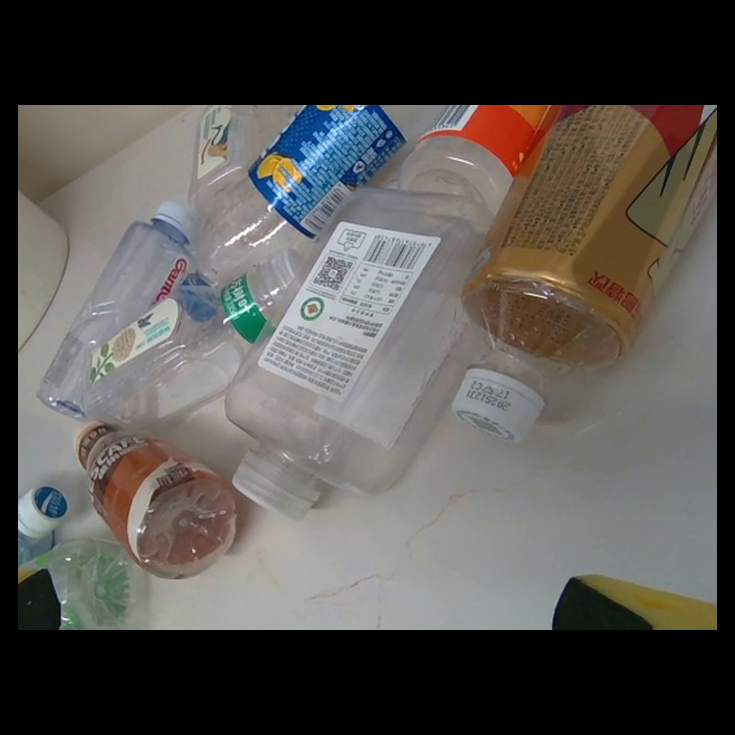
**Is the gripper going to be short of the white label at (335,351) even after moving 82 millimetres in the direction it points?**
Yes.

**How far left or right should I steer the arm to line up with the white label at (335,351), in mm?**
14 millimetres to the right.

